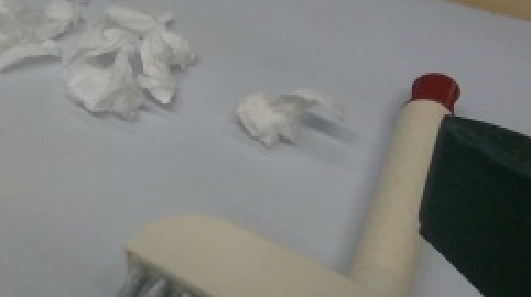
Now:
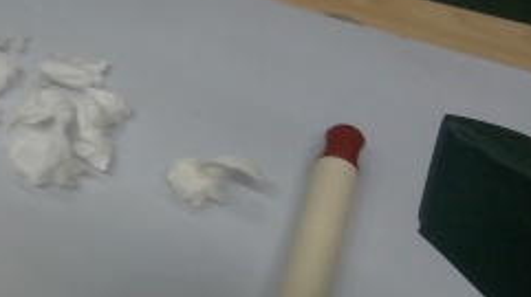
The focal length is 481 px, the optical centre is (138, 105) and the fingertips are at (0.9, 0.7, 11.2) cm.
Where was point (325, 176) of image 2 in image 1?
[415, 117]
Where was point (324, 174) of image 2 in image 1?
[415, 116]
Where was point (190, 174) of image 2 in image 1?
[262, 108]
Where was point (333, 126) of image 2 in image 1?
[423, 75]
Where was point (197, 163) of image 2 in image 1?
[270, 98]
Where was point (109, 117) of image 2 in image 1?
[173, 56]
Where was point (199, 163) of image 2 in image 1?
[272, 98]
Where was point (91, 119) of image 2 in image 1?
[156, 54]
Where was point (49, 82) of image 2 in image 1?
[112, 25]
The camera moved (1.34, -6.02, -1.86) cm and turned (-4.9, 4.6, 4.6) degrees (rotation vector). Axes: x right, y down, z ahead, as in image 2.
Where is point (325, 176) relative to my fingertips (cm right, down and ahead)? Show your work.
Match in image 1: (415, 117)
Lens distortion: small
Without the rotation = (415, 117) rotated by (4.9, -4.6, -4.6) degrees = (365, 56)
Parallax in y = 56 - 176 = -120 px
Pixels from centre = 56 - 105 = -49 px
Depth = (focal length * move down - pixels from centre * move ahead) / parallax = (481 * (-6.02) - (-49) * (-1.86)) / (-120) = (-2895.62 - 91.14) / (-120) = -2986.76 / (-120) = 24.9 cm
Right of the camera = (x - centre x) * depth / focal length = (325 - 138) * 24.9 / 481 = 9.7 cm
Down from the camera = (y - centre y) * depth / focal length = (176 - 105) * 24.9 / 481 = 3.7 cm
Offset = (right, down, depth) - fingertips = (9.7, 3.7, 24.9) - (0.9, 0.7, 11.2) = (8.8, 3.0, 13.7) cm
Would closing now pinch that exact spot? no
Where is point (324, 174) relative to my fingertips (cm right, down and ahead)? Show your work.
Match in image 1: (415, 116)
Lens distortion: small
Without the rotation = (415, 116) rotated by (4.9, -4.6, -4.6) degrees = (365, 55)
Parallax in y = 55 - 174 = -119 px
Pixels from centre = 55 - 105 = -50 px
Depth = (focal length * move down - pixels from centre * move ahead) / parallax = (481 * (-6.02) - (-50) * (-1.86)) / (-119) = (-2895.62 - 93) / (-119) = -2988.62 / (-119) = 25.1 cm
Right of the camera = (x - centre x) * depth / focal length = (324 - 138) * 25.1 / 481 = 9.7 cm
Down from the camera = (y - centre y) * depth / focal length = (174 - 105) * 25.1 / 481 = 3.6 cm
Offset = (right, down, depth) - fingertips = (9.7, 3.6, 25.1) - (0.9, 0.7, 11.2) = (8.8, 2.9, 13.9) cm
Would closing now pinch that exact spot? no
